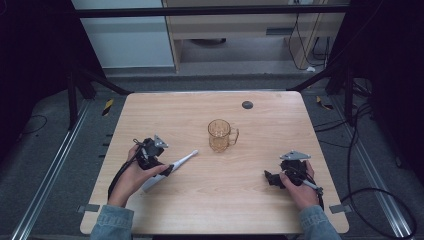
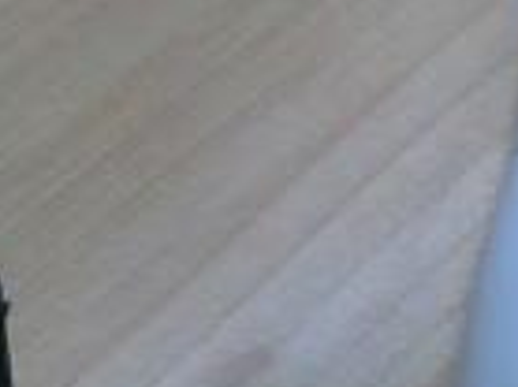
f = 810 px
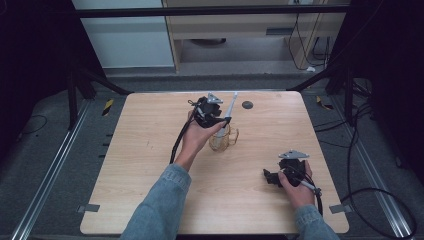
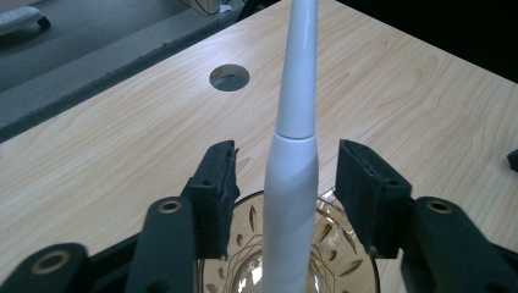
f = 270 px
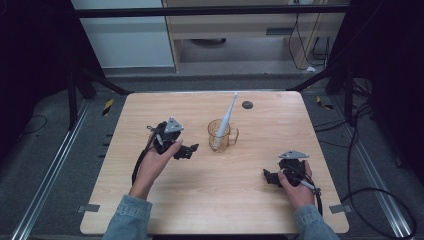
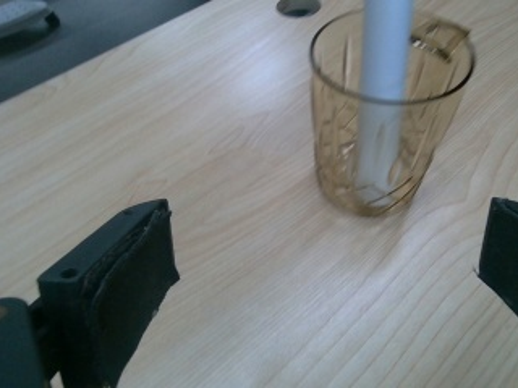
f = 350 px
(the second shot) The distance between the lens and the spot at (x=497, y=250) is 127 mm.
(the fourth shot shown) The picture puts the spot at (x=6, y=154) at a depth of 262 mm.
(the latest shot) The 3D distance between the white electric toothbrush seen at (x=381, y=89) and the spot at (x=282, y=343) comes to 148 mm.
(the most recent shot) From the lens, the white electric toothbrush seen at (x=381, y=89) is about 183 mm away.
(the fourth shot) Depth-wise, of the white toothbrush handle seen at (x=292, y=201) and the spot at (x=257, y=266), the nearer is the white toothbrush handle seen at (x=292, y=201).
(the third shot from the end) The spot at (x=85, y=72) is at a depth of 1199 mm.
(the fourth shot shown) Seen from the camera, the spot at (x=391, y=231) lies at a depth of 74 mm.
